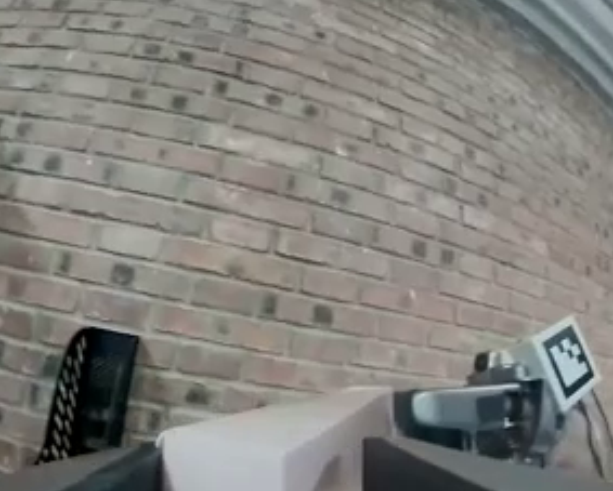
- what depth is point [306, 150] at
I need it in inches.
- Looks like 25.7 in.
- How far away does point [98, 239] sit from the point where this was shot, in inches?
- 19.0 in.
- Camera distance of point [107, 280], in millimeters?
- Approximately 475 mm.
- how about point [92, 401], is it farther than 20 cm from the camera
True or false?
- True.
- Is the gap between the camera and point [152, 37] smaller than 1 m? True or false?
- True.
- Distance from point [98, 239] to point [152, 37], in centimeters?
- About 45.6 cm, straight-line.
